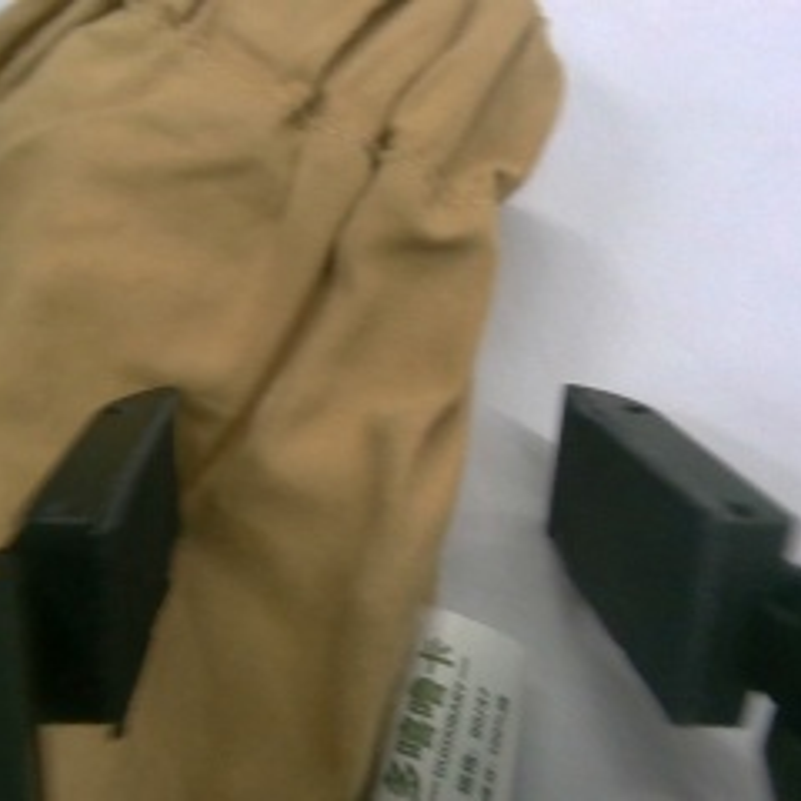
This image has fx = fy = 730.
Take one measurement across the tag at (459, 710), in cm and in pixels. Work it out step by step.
Physical size ≈ 1.5 cm
Edges: (399, 704), (518, 717)
Apparent size = √((518 − 399)² + (717 − 704)²) = 120 px
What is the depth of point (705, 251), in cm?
12.5
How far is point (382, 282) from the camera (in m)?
0.10
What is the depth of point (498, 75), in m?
0.11
